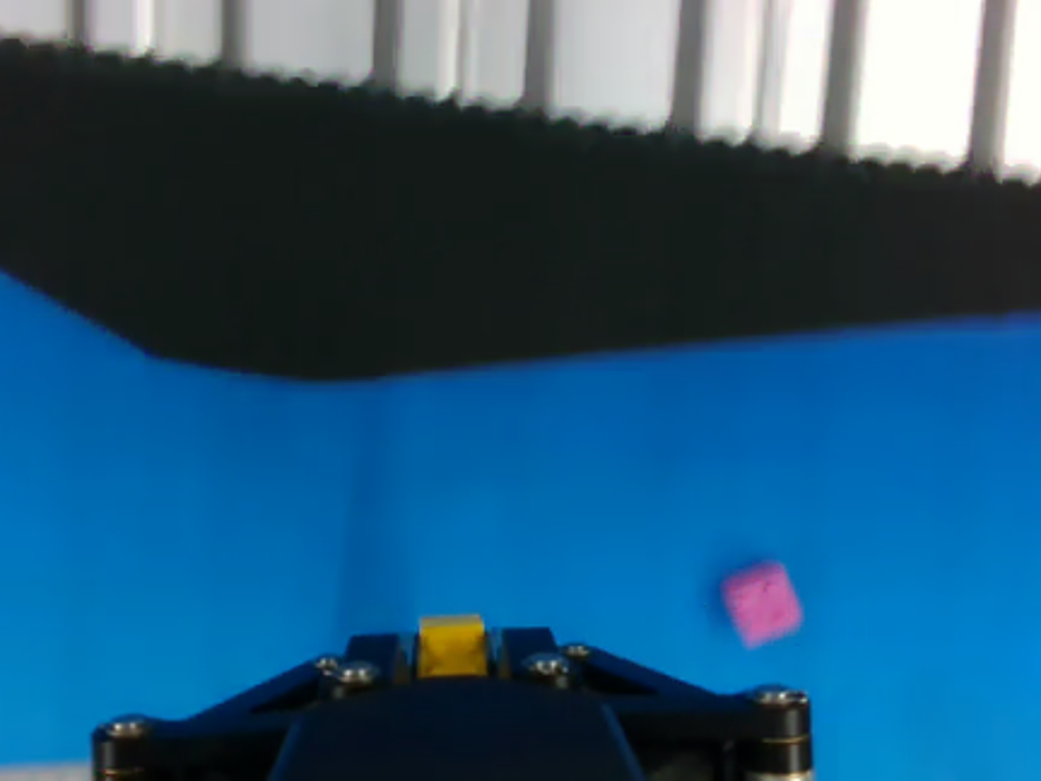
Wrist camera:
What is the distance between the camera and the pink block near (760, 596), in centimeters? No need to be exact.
31

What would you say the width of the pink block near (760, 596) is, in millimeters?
19

